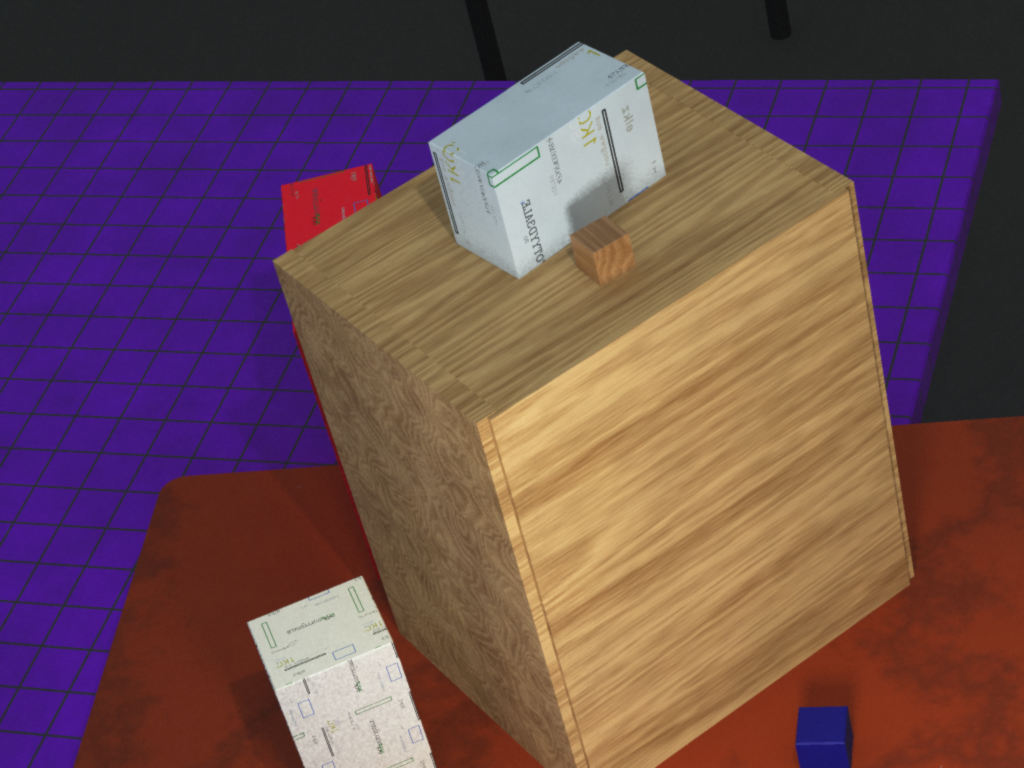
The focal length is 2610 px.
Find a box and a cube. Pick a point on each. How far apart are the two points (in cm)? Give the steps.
Box: at (548, 158), depth ~ 148.8 cm
Cube: at (602, 250), depth ~ 147.9 cm
Offset in the image plane ~ 6.1 cm
Depth offset = 148.8 - 147.9 = 0.9 cm
Total distance = sqrt(offset in the image plane**2 + depth offset**2) = sqrt(6.1**2 + 0.9**2) = 6.2 cm
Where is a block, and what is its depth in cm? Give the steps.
Position in the image: (824, 737)
Edge pixels: (796, 737), (852, 737)
Apparent span = 852 - 796 = 56 px
Actual span ~ 3.4 cm
Depth = focal length * actual span / apparent span = 2610 * 3.4 / 56 = 158.5 cm
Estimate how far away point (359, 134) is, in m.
2.259
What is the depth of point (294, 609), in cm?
163.4
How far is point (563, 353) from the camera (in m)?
1.455
